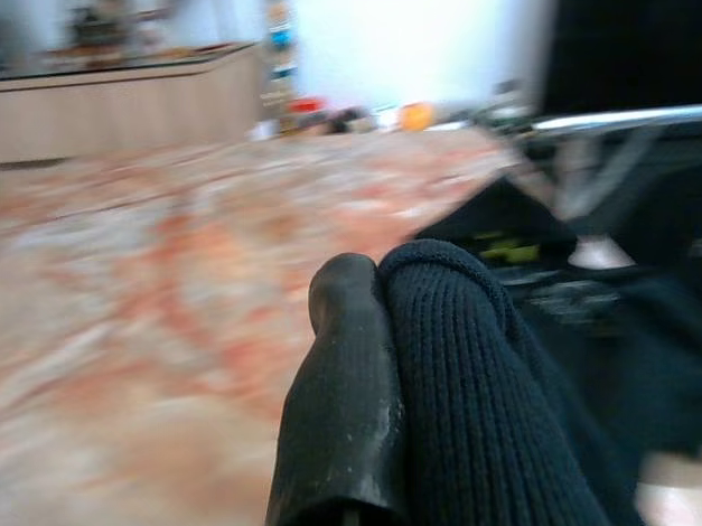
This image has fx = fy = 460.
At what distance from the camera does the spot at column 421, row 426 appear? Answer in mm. The camera is 62 millimeters from the spot at column 421, row 426.
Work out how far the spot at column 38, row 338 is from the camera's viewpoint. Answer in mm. Estimated at 377 millimeters.
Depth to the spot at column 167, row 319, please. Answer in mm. Close to 389 millimeters.
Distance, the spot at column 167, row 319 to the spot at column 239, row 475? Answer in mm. Looks like 179 millimeters.
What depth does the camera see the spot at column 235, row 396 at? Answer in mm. It's 306 millimeters away.
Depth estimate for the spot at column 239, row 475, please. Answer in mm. I'd estimate 254 millimeters.
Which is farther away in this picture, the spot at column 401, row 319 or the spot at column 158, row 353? That's the spot at column 158, row 353.
